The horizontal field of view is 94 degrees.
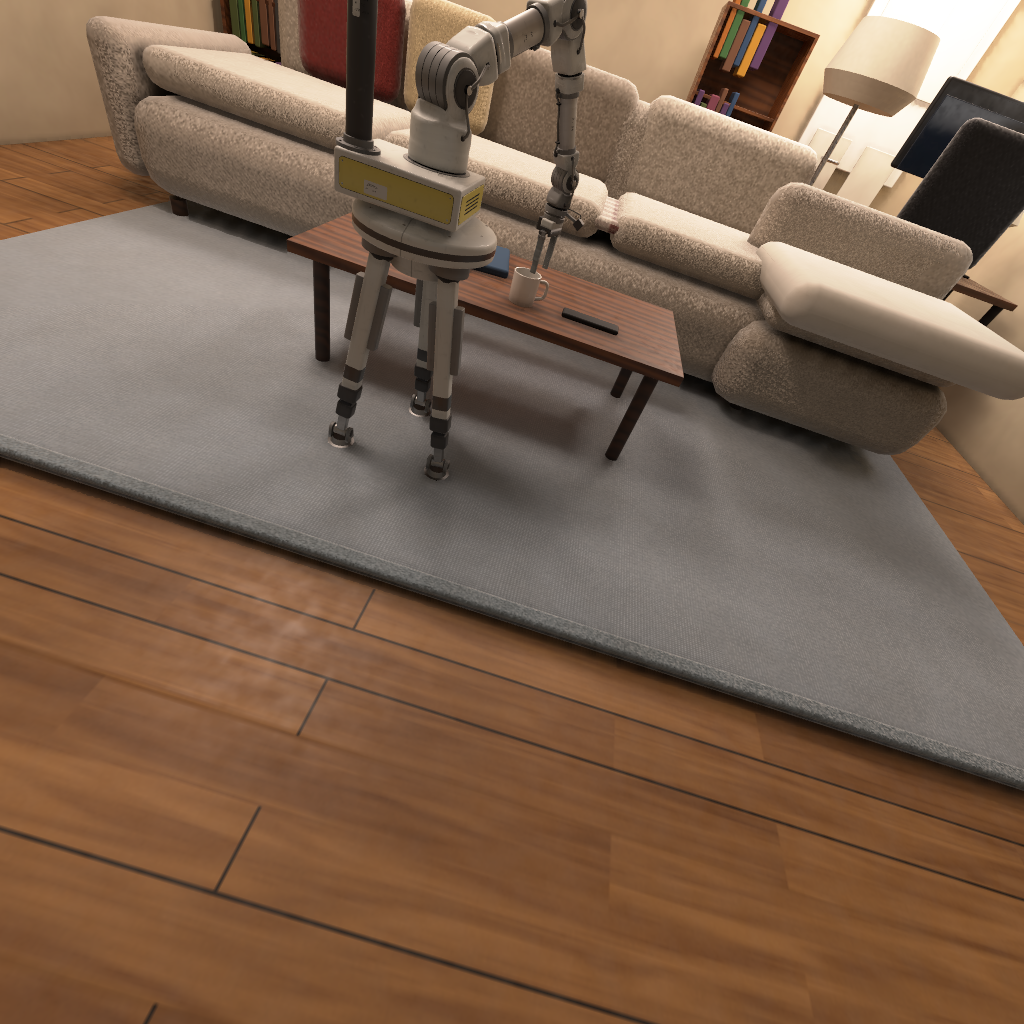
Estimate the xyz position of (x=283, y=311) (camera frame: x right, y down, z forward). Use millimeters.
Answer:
(-929, -815, 1934)

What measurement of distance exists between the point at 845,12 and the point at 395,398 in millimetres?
4326

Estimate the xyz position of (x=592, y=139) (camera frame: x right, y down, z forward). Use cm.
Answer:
(46.0, -212.8, 271.7)

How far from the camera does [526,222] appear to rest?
2.151 meters

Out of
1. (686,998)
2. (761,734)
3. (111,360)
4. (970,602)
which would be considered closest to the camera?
(686,998)

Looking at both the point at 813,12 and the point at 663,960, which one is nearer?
the point at 663,960

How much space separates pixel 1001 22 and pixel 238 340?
5116mm

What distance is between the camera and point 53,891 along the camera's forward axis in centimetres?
68.0

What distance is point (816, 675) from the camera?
1.305 meters

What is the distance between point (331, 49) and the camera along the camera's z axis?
2495 mm

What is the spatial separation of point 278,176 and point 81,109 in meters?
1.779

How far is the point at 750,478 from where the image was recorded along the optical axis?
1.961 metres

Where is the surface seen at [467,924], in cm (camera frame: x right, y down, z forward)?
(-7.2, 66.8, 77.1)

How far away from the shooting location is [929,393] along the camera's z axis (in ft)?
6.693

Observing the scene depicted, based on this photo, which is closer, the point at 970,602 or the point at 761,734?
the point at 761,734

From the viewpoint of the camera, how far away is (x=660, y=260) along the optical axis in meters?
2.118

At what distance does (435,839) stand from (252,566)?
713mm

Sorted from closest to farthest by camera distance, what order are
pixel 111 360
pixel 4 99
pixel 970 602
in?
pixel 111 360 < pixel 970 602 < pixel 4 99

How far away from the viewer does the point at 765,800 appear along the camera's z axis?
1.044 metres

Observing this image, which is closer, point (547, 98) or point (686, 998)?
point (686, 998)

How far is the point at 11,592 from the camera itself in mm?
945

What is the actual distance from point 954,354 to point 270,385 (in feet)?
7.853

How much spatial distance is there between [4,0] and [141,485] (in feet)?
9.835
